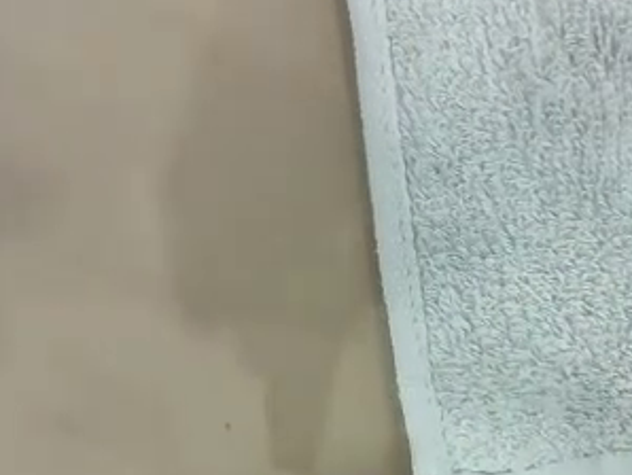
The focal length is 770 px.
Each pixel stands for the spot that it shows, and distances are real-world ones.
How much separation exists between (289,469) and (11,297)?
6.9 cm

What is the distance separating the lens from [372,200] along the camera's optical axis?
138 mm

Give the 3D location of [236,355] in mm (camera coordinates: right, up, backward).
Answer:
(-16, -23, -151)

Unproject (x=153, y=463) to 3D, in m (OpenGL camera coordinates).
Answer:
(-0.037, -0.048, -0.162)

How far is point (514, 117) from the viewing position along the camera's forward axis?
0.130 meters

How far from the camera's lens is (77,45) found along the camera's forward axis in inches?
5.30

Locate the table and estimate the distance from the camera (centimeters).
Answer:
(54, 147), 14.1 centimeters

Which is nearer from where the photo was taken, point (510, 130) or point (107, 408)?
point (510, 130)

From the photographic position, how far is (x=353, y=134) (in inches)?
5.30

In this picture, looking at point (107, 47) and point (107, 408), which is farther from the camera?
point (107, 408)

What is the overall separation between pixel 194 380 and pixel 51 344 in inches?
1.24

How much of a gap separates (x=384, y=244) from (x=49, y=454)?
0.090 meters

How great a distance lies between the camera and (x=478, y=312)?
5.61 inches

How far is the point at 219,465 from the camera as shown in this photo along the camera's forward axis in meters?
0.160

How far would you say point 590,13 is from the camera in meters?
0.123

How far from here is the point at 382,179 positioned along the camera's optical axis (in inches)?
5.38

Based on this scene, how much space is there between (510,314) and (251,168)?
55 millimetres
